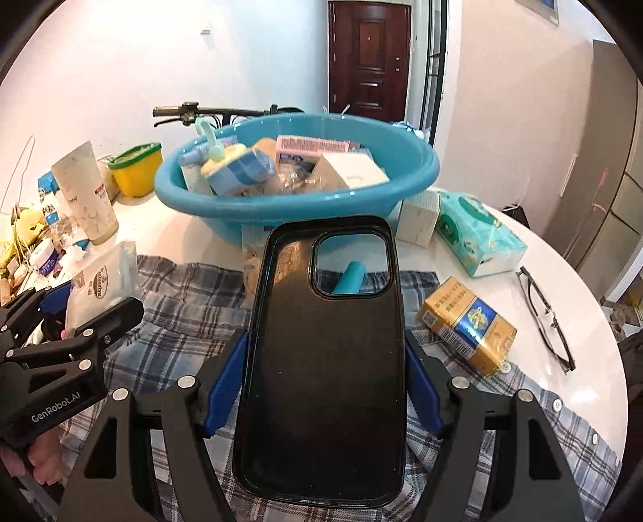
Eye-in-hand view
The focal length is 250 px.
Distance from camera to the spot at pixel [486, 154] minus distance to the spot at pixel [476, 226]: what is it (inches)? 32.2 inches.
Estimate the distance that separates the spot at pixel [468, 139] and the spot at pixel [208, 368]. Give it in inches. 57.6 inches.
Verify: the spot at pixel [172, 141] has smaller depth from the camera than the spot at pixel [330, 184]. No.
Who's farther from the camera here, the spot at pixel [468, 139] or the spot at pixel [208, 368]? The spot at pixel [468, 139].
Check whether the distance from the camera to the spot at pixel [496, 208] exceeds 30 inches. Yes.
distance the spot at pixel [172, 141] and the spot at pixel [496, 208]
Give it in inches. 71.1 inches.
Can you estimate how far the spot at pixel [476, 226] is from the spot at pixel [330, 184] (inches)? 6.5 inches.
